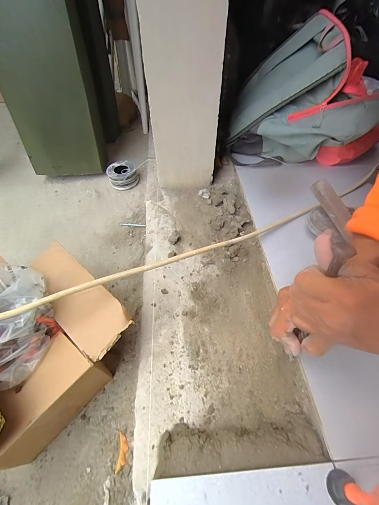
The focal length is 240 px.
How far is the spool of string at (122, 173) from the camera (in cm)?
70.9
